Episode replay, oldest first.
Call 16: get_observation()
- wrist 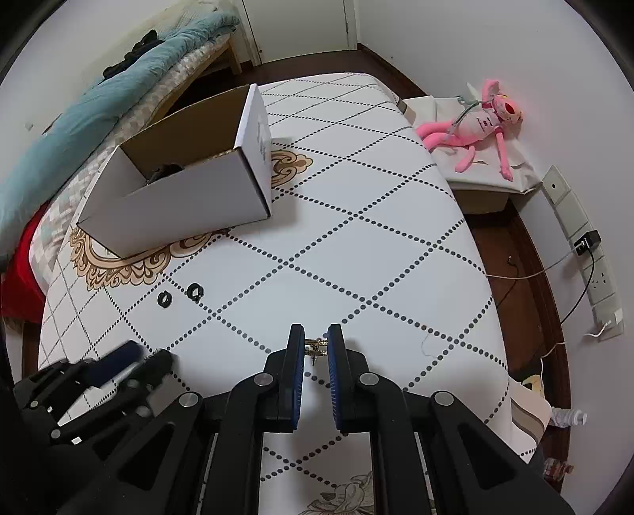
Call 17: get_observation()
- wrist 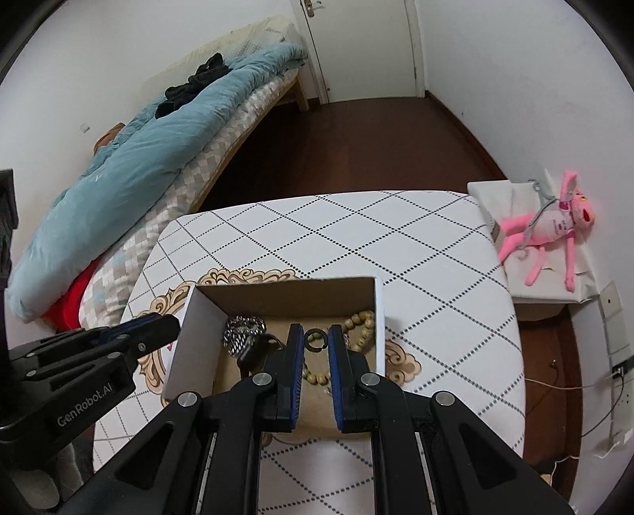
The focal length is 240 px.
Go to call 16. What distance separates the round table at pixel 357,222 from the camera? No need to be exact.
It's 176 mm away.
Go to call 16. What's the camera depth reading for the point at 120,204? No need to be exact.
Its depth is about 138 mm.
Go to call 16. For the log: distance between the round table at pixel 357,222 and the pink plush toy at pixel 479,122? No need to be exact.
About 636 mm apart.
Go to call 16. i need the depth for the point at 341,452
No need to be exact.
The camera is 113 mm from the point at 341,452.
